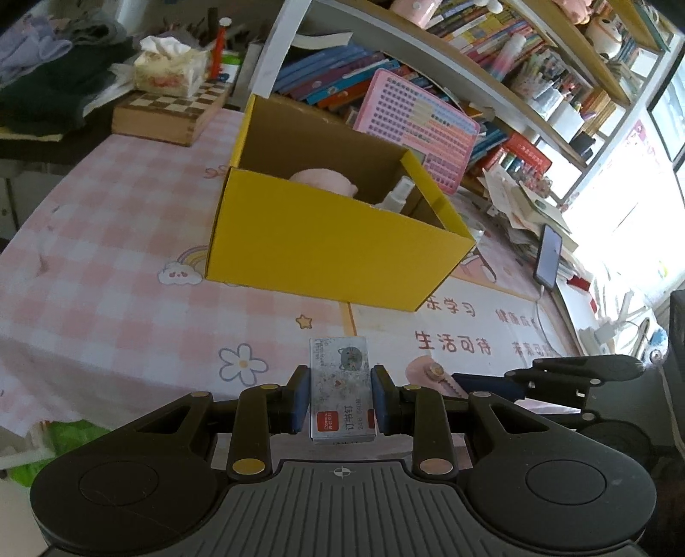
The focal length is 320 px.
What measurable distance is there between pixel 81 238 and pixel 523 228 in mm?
850

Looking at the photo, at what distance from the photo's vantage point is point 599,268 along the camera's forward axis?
130.8 centimetres

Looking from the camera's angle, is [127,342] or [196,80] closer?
[127,342]

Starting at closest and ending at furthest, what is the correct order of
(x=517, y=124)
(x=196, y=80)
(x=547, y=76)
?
(x=196, y=80) → (x=547, y=76) → (x=517, y=124)

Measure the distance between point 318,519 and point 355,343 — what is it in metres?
0.102

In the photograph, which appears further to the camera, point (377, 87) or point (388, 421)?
point (377, 87)

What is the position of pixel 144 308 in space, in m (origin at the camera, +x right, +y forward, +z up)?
(-0.165, 0.226, -0.011)

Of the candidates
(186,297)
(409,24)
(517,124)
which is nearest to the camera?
(186,297)

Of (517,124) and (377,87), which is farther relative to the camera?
(517,124)

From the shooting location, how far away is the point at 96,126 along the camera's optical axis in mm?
321

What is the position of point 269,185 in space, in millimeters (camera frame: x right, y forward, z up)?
(-54, 214, 78)

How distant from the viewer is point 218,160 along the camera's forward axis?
41.2 cm

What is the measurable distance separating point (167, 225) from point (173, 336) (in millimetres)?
135

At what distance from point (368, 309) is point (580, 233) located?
1.538 m

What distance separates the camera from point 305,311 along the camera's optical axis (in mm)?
303

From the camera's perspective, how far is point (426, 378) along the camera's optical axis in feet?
0.679

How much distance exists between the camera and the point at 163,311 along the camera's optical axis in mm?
233

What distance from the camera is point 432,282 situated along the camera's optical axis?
33.7 centimetres

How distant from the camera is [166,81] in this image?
0.366 m

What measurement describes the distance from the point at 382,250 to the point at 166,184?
274 millimetres

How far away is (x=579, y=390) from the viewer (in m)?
0.149

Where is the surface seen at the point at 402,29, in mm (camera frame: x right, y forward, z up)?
(135, 538, 611)

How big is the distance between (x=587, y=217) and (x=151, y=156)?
5.815ft
